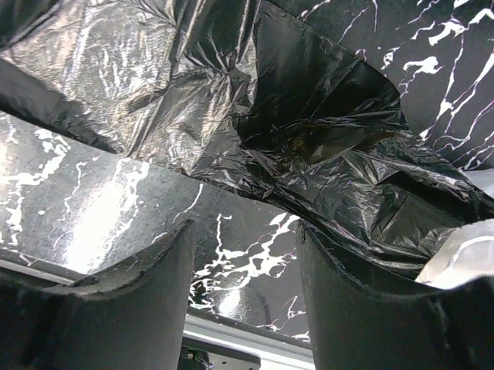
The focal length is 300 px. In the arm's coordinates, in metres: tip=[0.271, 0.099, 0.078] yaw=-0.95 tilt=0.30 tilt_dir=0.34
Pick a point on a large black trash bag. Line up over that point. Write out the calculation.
Large black trash bag: at (224, 92)
Going straight down, the gripper lands at: (238, 159)
Offset right in the image ≈ -0.007 m
Offset up in the image ≈ 0.047 m
Image right, in the arm's axes = (cos(yaw), sin(yaw)) = (cos(-0.95), sin(-0.95)) = (0.582, -0.813)
Image up, in the arm's axes = (-sin(yaw), cos(yaw)) = (0.813, 0.582)
Move = offset right × image right + offset up × image up = -0.007 × (0.582, -0.813) + 0.047 × (0.813, 0.582) = (0.034, 0.033) m
Target = tip + move = (0.271, 0.099) + (0.034, 0.033) = (0.305, 0.132) m
Distance to move = √(0.034² + 0.033²) = 0.047 m
Lined up already (within 0.02 m)? 0.047 ≥ 0.02, so no
